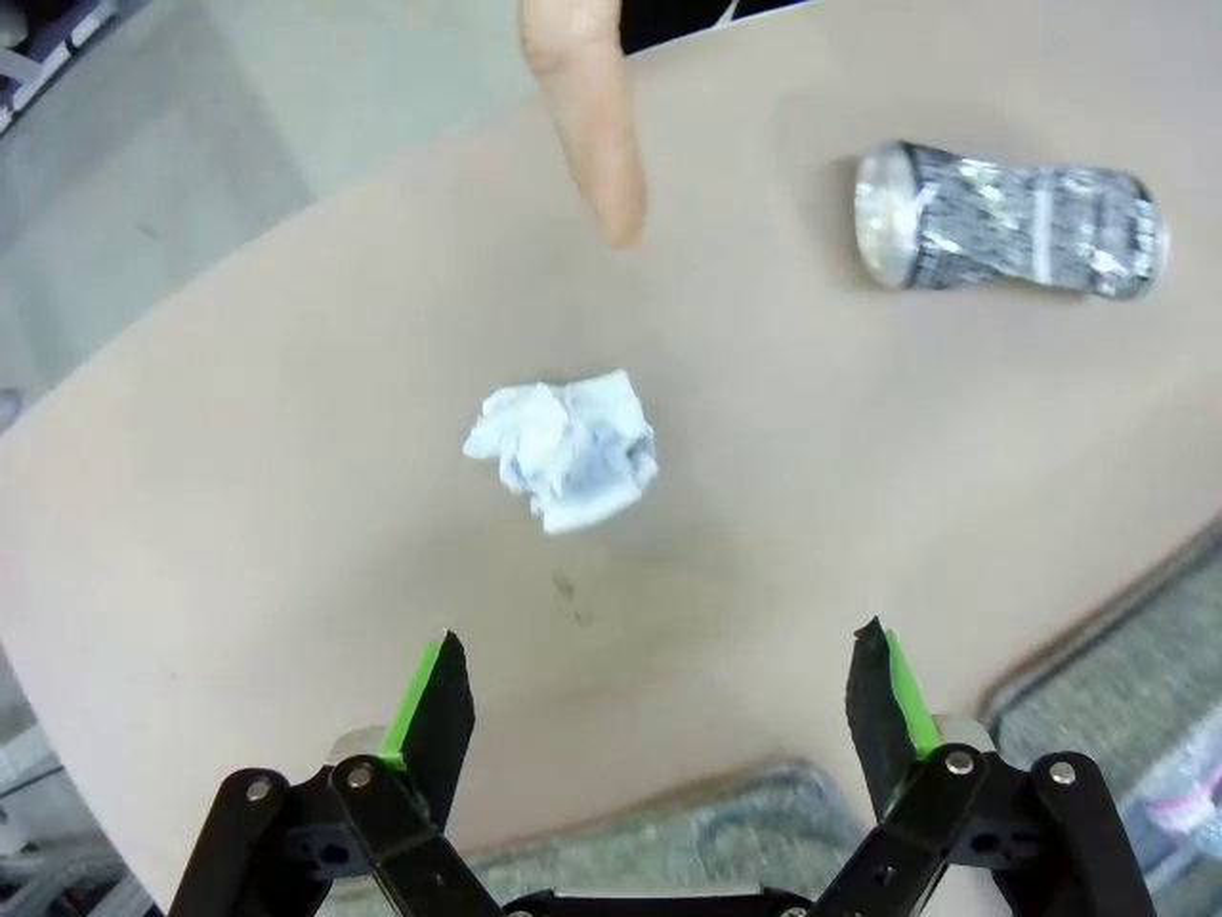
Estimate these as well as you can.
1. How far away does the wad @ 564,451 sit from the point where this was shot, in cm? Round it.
Approximately 22 cm.
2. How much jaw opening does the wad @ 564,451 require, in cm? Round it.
I'd say 5 cm.
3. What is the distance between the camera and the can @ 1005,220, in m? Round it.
Roughly 0.19 m from the viewpoint.
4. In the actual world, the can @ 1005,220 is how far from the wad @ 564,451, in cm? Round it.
That's roughly 16 cm.
